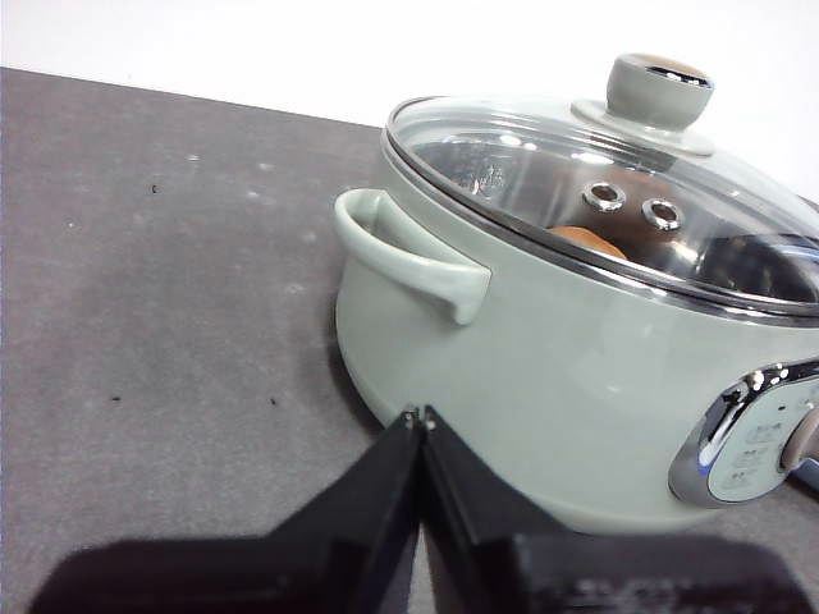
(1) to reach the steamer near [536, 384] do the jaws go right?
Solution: Yes
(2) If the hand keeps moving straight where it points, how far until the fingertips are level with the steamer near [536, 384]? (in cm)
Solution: 8.9
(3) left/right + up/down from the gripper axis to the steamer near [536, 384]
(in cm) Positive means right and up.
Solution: (4.6, -3.7)
